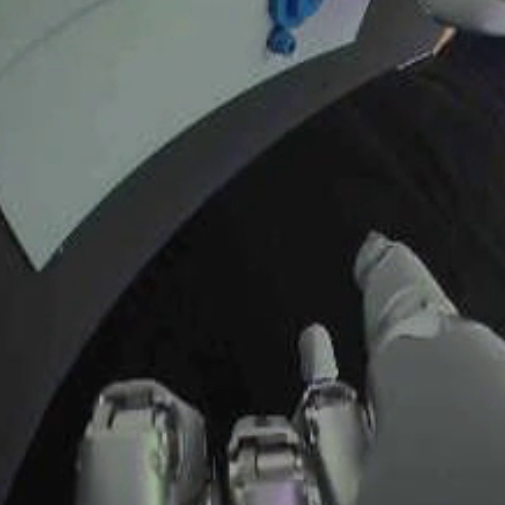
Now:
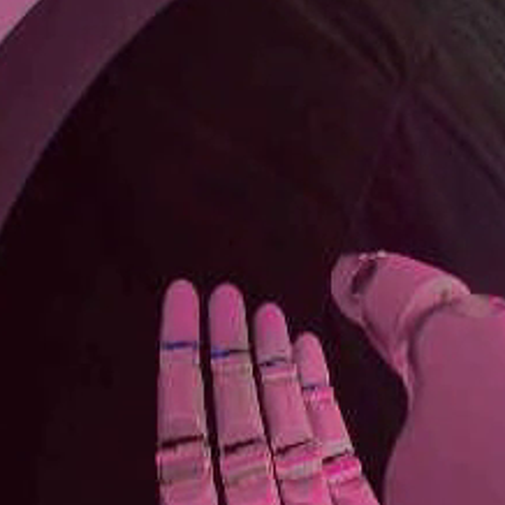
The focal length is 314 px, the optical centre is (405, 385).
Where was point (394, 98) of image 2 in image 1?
[446, 232]
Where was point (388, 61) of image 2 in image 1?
[442, 196]
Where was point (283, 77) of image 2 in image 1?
[349, 202]
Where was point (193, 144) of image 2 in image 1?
[265, 250]
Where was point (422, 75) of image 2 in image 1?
[473, 211]
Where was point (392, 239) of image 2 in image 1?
hidden
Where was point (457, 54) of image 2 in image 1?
out of view
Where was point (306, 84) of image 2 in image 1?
[369, 212]
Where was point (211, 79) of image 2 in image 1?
[287, 193]
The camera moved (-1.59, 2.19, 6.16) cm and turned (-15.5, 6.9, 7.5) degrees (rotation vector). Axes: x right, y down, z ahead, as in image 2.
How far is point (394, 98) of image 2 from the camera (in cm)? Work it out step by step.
Match in image 1: (446, 232)
Lens distortion: too large to triangulate
Depth ≈ 76.7 cm
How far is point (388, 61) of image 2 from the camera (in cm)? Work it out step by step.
Match in image 1: (442, 196)
Lens distortion: too large to triangulate
Depth ≈ 75.6 cm
